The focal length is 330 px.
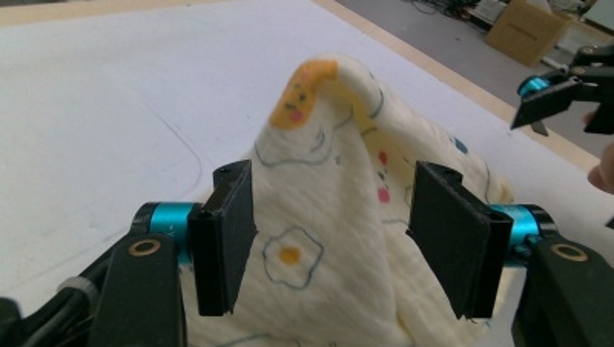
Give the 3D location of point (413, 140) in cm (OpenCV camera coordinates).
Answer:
(5.0, -1.6, 15.8)

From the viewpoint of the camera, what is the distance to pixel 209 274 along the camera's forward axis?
0.070 metres

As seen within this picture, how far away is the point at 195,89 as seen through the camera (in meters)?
0.278

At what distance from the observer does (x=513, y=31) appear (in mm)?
2717

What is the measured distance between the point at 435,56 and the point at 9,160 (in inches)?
97.63

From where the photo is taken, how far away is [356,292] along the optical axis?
14.7cm

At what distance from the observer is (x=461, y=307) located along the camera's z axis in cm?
7.2

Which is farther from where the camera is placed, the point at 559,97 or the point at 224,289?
the point at 559,97

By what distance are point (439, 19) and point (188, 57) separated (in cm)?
317.6

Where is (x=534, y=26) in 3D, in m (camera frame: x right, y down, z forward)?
(1.792, -1.154, 2.616)

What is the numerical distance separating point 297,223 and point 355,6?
272.5 centimetres

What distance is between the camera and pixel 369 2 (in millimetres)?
2686

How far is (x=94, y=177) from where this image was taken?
0.195 m

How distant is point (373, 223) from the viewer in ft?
0.488

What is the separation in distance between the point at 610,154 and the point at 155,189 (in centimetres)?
31.8

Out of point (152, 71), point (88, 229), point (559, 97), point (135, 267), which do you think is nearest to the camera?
point (135, 267)

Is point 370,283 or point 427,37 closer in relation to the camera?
point 370,283

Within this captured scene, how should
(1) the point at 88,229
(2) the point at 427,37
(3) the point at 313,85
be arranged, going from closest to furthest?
(3) the point at 313,85 < (1) the point at 88,229 < (2) the point at 427,37

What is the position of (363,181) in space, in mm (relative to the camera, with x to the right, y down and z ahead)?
(26, 4, 153)

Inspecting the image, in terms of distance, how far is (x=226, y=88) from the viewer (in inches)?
11.45

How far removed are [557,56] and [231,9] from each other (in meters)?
3.677

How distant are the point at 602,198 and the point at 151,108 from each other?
1.452ft

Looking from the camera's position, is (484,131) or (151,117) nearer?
(151,117)
